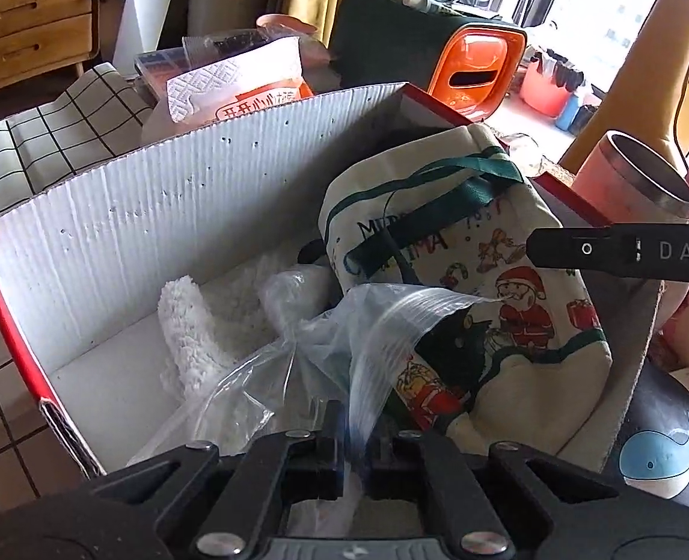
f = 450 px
Q: Roughly how far is the point at (556, 378) from the point at (11, 267) in the actual scene? (Unit: inches) Return JSON.
A: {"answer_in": 9}
Q: Give the depth of the point at (516, 118) relative to the camera. (Unit: inches) Return JSON.
A: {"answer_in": 83}
Q: Can you tell how far the point at (98, 268) is from the camera? (Unit: inches) Return JSON.
A: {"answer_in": 8}
